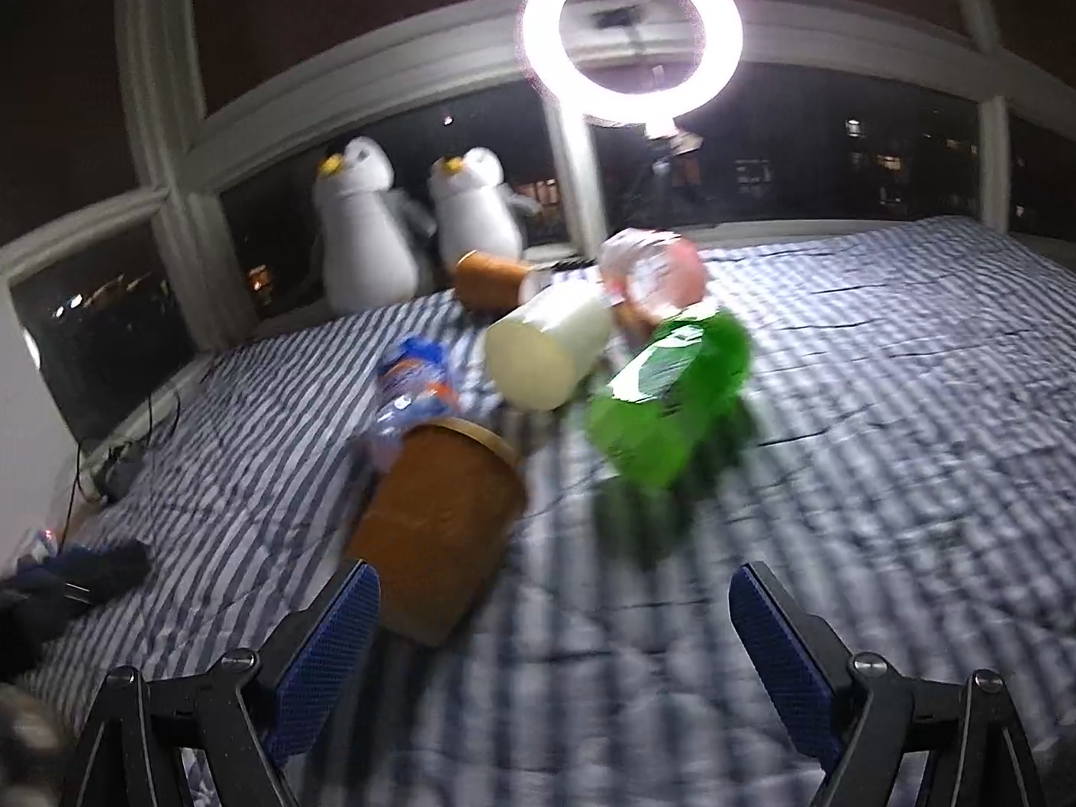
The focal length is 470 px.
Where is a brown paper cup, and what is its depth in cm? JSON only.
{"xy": [437, 522], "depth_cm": 18.5}
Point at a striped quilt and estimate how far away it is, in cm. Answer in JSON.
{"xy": [938, 456], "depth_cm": 22.0}
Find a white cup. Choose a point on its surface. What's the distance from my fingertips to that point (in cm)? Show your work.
Where the fingertips would meet: at (556, 562), depth ≈ 12.9 cm
White cup: at (539, 350), depth ≈ 31.9 cm
Ahead = object depth - fingertip depth = 31.9 - 12.9 = 19.0 cm
Right of the fingertips ≈ -1.0 cm
Down from the fingertips ≈ -9.3 cm
Total distance = sqrt(ahead^2 + right^2 + down^2) = sqrt(19.0^2 + (-1.0)^2 + (-9.3)^2) = 21.2 cm
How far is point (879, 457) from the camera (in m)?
0.234
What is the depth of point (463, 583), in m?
0.188
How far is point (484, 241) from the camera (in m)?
0.638
